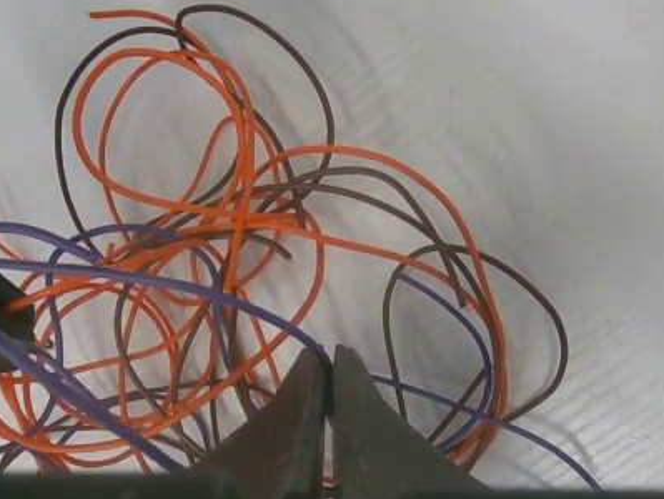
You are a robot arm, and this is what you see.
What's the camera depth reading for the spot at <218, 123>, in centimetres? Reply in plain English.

The camera sees the spot at <218, 123> at a depth of 21.1 centimeters.

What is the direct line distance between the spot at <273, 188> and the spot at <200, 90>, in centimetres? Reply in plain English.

The real-world distance between the spot at <273, 188> and the spot at <200, 90> is approximately 4.2 centimeters.

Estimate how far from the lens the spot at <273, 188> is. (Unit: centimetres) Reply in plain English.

In this image, the depth of the spot at <273, 188> is roughly 20.1 centimeters.

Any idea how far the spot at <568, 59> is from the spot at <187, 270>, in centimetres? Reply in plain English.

Measured in 3D, the distance from the spot at <568, 59> to the spot at <187, 270> is 13.2 centimeters.

